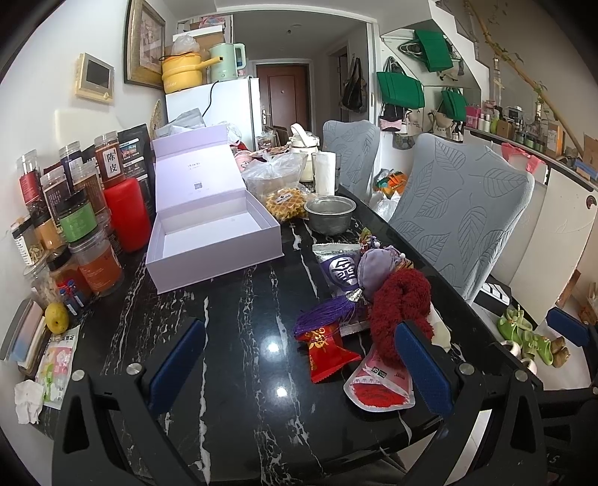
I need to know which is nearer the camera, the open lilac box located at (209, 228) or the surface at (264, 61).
The open lilac box located at (209, 228) sits closer.

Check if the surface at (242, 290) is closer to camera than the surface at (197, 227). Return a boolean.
True

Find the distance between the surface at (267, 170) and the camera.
Roughly 0.503 m from the viewpoint.

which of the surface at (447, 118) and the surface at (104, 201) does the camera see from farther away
The farther one is the surface at (447, 118).

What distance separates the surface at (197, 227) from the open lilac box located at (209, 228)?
My estimate is 0.038 m.

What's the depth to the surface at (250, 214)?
The surface at (250, 214) sits about 0.523 m away.

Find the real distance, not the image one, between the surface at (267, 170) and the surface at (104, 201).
Straight line: 0.367 m.

